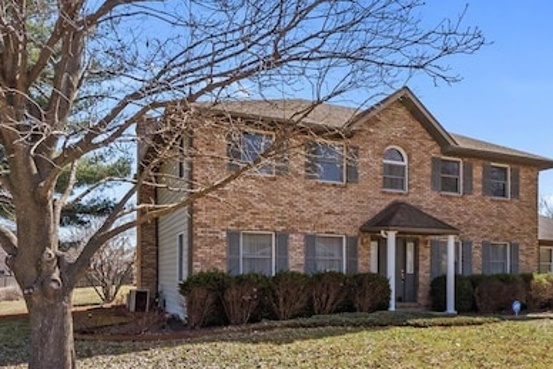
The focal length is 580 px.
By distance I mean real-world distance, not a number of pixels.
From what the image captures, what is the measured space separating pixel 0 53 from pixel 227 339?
5902 millimetres

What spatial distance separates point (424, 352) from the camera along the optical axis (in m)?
8.72

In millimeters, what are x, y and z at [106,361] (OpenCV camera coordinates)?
(-2446, 2564, 8471)

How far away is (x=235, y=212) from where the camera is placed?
48.1 ft

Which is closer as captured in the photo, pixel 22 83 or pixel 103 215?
pixel 22 83

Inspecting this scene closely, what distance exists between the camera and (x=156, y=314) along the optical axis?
1511 centimetres

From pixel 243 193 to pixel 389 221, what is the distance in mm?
4105

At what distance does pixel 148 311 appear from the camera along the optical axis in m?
16.4

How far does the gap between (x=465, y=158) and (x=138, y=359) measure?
1308 centimetres

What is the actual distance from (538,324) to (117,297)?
20.3 metres

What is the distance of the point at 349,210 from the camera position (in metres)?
16.1

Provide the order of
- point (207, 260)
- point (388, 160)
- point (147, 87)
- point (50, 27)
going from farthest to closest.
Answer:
point (388, 160), point (207, 260), point (50, 27), point (147, 87)

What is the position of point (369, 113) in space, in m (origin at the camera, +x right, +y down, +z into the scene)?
(2.53, -1.91, 15.50)

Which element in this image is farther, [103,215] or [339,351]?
[103,215]

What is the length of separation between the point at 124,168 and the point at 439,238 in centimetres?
1012

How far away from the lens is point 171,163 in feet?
55.1

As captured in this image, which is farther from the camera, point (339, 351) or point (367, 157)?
point (367, 157)

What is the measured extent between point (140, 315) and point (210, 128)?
372 inches

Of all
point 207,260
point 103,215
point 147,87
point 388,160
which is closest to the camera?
point 147,87

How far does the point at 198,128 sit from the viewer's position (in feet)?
23.6

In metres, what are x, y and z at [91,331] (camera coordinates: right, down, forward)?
(-3.97, 3.20, 12.78)

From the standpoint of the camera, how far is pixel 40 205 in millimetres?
6541

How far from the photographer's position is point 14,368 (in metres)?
8.37
